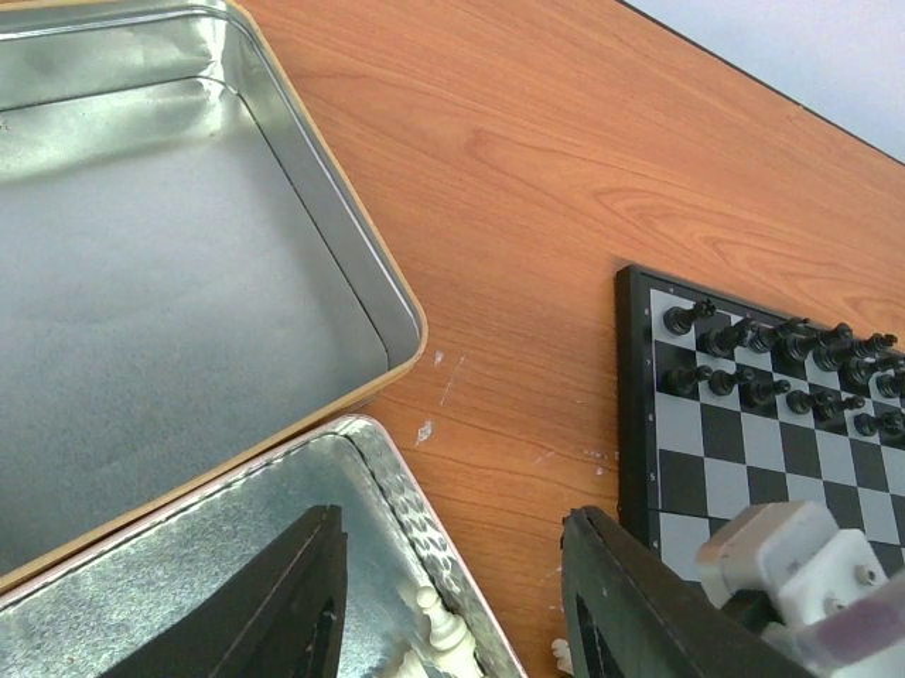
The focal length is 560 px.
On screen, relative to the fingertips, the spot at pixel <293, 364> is higher.
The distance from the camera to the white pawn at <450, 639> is 22 cm.
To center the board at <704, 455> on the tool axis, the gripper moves 14 cm to the right and 11 cm down.
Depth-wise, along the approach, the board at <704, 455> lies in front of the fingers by 18 cm.
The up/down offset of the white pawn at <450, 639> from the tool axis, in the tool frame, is 13 cm down.
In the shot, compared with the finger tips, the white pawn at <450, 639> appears lower.
